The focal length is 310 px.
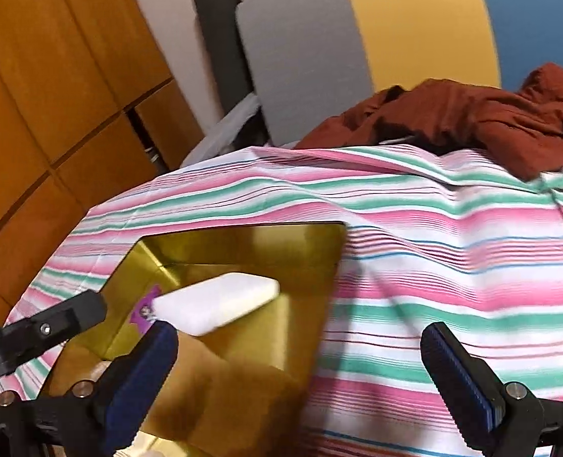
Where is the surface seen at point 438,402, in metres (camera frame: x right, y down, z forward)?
(0.095, 0.106, 0.151)

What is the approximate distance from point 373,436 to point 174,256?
302 mm

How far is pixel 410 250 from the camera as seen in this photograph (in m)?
0.236

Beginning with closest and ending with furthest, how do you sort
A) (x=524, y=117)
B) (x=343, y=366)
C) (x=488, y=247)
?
(x=343, y=366), (x=488, y=247), (x=524, y=117)

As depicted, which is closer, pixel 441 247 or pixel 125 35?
pixel 441 247

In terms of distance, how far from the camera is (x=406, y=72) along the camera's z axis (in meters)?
0.741

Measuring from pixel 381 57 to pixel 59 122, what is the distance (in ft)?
3.313

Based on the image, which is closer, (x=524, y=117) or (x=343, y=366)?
(x=343, y=366)

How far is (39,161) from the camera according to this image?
2.370ft

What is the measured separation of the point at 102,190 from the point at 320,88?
796 mm

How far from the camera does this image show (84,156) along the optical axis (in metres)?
0.881

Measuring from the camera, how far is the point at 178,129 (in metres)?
1.304

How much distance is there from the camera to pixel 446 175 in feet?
1.011

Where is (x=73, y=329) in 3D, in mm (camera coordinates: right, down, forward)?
(-103, 49, 122)

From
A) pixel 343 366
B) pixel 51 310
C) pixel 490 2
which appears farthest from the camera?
pixel 490 2

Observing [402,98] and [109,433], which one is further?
[402,98]

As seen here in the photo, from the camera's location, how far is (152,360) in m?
0.087

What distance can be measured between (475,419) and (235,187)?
422 millimetres

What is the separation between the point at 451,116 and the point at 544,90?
1.159 feet

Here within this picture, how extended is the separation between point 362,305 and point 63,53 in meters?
1.180

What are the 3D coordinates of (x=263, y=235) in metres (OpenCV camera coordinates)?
(-0.016, 0.006, 0.287)

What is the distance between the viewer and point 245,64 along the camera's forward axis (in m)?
1.013

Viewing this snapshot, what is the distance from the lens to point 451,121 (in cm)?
31.8
